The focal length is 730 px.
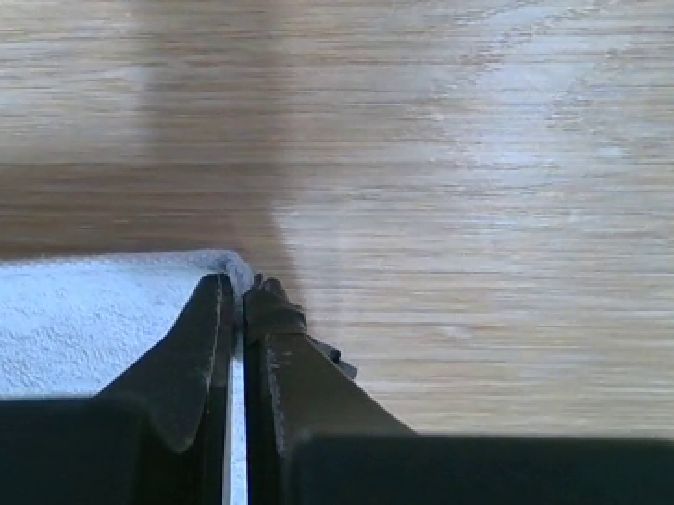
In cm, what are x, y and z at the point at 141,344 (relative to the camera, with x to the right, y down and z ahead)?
(-5.0, 2.4, 18.3)

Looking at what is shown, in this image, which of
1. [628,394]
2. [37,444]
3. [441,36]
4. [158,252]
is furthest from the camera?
[628,394]

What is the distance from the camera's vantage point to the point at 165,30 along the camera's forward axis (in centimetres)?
14.3

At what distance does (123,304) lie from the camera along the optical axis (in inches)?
6.98

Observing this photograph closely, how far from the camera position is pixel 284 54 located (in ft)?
0.482

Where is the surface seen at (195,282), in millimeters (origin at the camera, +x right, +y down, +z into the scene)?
(-35, 7, 175)

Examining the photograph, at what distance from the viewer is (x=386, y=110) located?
155 mm

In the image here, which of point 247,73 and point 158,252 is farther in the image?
point 158,252

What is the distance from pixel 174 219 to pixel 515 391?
0.331 feet

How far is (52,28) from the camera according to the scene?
0.466 feet

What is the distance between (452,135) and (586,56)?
30 millimetres

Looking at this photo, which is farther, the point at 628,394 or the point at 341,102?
the point at 628,394

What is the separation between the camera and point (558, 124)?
0.158 meters

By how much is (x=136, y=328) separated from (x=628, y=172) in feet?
0.396

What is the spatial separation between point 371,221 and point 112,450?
13.7cm

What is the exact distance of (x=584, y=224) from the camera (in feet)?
0.564

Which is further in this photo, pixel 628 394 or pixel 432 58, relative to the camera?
pixel 628 394

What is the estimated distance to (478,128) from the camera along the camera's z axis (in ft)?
0.518

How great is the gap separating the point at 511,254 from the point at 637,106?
4.2 cm

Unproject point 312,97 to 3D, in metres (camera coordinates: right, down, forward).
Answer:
(-0.005, -0.033, 0.152)

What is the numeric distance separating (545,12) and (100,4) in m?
0.089

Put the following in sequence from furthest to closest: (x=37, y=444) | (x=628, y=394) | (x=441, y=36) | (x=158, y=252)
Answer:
(x=628, y=394) > (x=158, y=252) > (x=441, y=36) > (x=37, y=444)

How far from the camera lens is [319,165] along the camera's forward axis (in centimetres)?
16.1
